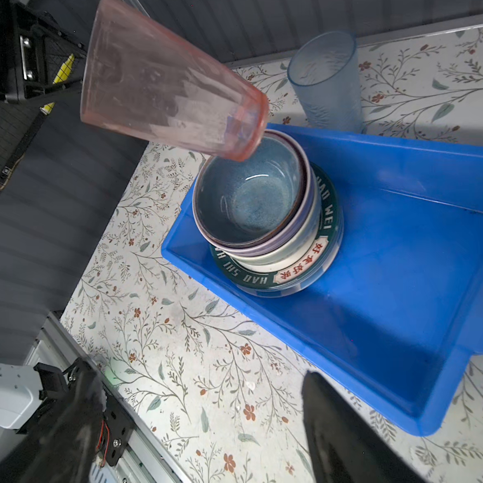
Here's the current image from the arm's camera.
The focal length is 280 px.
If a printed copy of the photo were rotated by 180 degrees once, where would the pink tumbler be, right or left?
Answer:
right
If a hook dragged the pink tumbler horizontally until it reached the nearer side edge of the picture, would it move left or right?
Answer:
left
